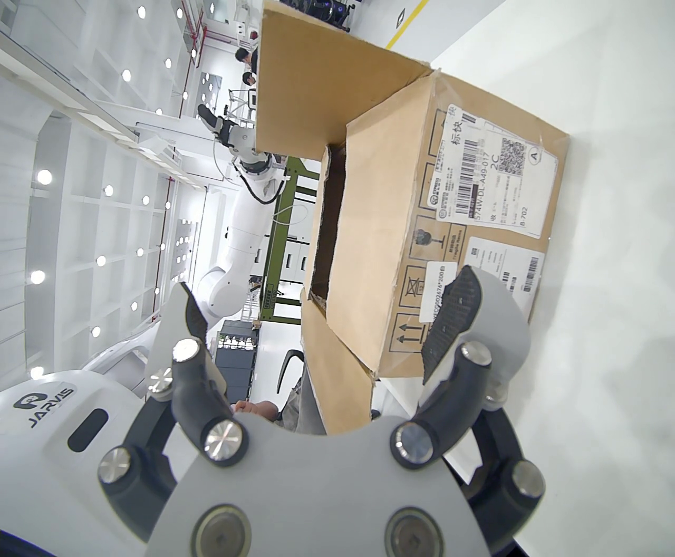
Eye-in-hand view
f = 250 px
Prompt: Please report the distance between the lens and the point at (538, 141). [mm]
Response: It's 199 mm away.

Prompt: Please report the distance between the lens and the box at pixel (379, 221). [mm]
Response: It's 215 mm away.

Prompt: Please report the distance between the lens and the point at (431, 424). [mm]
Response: It's 60 mm away.

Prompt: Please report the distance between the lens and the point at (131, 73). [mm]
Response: It's 4518 mm away.

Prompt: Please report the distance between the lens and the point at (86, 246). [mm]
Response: It's 4549 mm away.

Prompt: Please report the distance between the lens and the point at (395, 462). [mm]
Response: It's 54 mm away.

